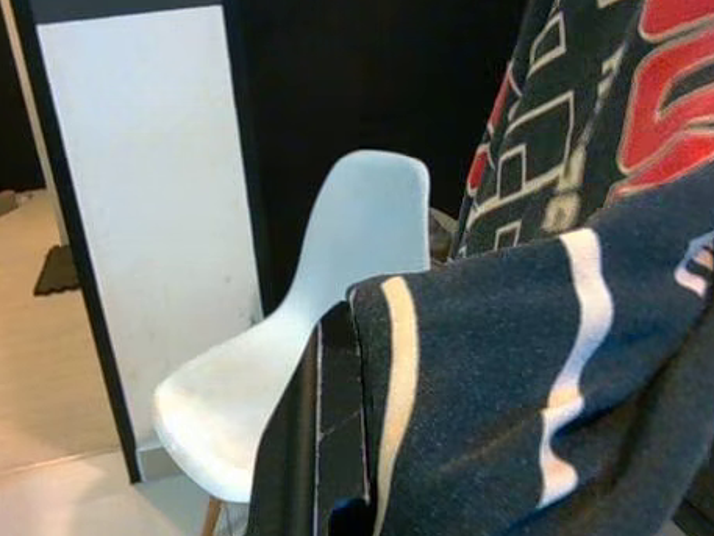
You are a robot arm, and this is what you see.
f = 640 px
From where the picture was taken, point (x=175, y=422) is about 97.8 centimetres away.
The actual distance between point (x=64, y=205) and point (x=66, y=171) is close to 6.5 centimetres.
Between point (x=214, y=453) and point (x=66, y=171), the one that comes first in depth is point (x=214, y=453).
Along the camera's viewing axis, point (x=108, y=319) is 120.7 centimetres out.
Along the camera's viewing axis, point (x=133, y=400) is 127.6 centimetres out.
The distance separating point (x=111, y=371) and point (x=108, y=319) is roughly 11.0 centimetres.
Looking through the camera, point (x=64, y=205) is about 112.2 centimetres away.
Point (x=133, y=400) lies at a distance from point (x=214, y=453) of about 42.2 centimetres.
